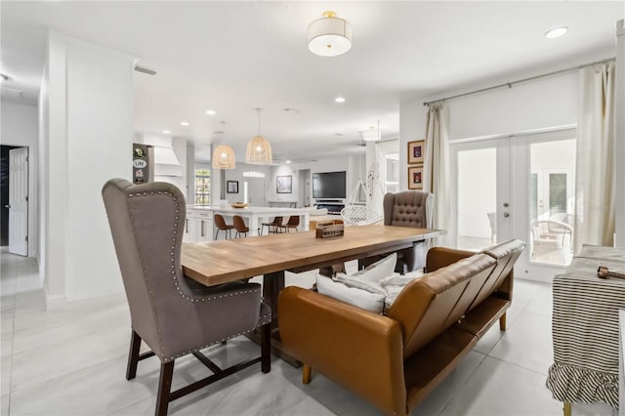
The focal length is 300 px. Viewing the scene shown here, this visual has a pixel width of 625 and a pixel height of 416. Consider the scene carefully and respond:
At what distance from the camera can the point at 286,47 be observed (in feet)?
9.93

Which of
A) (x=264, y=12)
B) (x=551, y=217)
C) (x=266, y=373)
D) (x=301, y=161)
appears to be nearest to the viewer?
(x=266, y=373)

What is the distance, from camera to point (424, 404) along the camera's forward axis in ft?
4.98

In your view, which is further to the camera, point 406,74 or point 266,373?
point 406,74

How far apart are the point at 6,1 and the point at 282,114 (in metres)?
3.68

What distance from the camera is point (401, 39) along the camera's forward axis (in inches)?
114

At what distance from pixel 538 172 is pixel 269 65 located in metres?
3.55

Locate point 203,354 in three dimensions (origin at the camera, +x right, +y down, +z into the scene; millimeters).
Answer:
(-716, 966, 1967)

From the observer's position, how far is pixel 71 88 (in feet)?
9.36

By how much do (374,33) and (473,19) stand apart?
0.83 metres

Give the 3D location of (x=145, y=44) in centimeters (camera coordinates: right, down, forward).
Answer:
(-166, -163, 298)

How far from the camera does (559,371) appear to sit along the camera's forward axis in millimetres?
1195

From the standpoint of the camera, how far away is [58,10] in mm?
2459

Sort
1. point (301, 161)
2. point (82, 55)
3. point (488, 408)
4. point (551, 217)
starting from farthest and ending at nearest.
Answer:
point (301, 161)
point (551, 217)
point (82, 55)
point (488, 408)

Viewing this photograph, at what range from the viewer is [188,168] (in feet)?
28.0

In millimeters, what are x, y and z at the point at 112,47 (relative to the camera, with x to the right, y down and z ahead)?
(-2028, -1631, 3039)

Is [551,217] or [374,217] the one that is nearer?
[551,217]

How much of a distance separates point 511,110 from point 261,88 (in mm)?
3262

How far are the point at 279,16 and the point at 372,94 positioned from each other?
2.29 metres

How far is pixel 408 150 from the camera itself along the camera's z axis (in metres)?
4.84

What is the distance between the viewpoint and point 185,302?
54.9 inches

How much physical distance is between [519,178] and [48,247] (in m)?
5.34

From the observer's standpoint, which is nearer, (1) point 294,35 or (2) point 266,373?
(2) point 266,373
